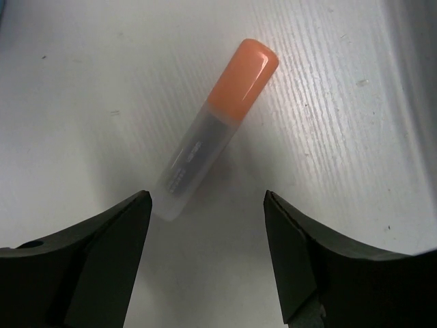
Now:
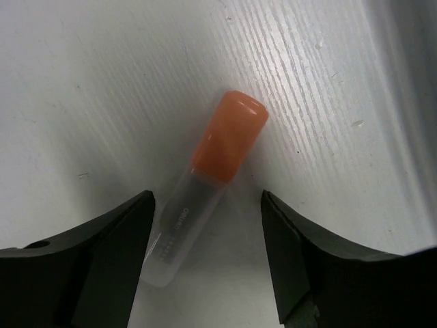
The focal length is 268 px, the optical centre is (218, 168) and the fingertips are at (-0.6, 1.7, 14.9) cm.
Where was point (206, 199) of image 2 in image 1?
[217, 136]
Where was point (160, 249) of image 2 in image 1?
[171, 181]
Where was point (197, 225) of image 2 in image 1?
[207, 162]
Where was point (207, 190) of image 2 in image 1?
[220, 128]
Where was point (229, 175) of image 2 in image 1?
[241, 115]
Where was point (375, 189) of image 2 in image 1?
[376, 146]
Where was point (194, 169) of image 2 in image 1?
[209, 105]
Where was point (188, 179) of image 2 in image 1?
[203, 115]
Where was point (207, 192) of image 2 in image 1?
[220, 130]
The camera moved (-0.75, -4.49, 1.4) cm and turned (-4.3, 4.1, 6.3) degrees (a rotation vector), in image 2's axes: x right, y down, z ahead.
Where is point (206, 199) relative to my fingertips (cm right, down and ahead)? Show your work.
In image 1: (217, 136)
Lens distortion: small
Corrected for the turn = (217, 136) rotated by (4.3, -4.1, -6.3) degrees = (193, 117)
Disparity in y = 117 - 199 = -82 px
Pixels from centre = 117 - 168 = -51 px
Depth = (focal length · move down - pixels from centre · move ahead) / disparity = (268 · (-4.49) - (-51) · 1.4) / (-82) = (-1203.32 - (-71.4)) / (-82) = -1131.92 / (-82) = 13.8 cm
Right of the camera = (x - centre x) · depth / focal length = (206 - 218) · 13.8 / 268 = -0.6 cm
Down from the camera = (y - centre y) · depth / focal length = (199 - 168) · 13.8 / 268 = 1.6 cm
From the fingertips = (right, down, depth) - fingertips = (-0.6, 1.6, 13.8) - (-0.6, 1.7, 14.9) = (0.0, -0.1, -1.1) cm
Between the fingers? yes
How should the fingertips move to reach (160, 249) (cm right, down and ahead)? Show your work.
In image 1: (171, 181)
Lens distortion: small
Corrected for the turn = (171, 181) rotated by (4.3, -4.1, -6.3) degrees = (152, 167)
Disparity in y = 167 - 249 = -82 px
Pixels from centre = 167 - 168 = -1 px
Depth = (focal length · move down - pixels from centre · move ahead) / disparity = (268 · (-4.49) - (-1) · 1.4) / (-82) = (-1203.32 - (-1.4)) / (-82) = -1201.92 / (-82) = 14.7 cm
Right of the camera = (x - centre x) · depth / focal length = (160 - 218) · 14.7 / 268 = -3.2 cm
Down from the camera = (y - centre y) · depth / focal length = (249 - 168) · 14.7 / 268 = 4.4 cm
From the fingertips = (right, down, depth) - fingertips = (-3.2, 4.4, 14.7) - (-0.6, 1.7, 14.9) = (-2.6, 2.7, -0.2) cm
Between the fingers? maybe
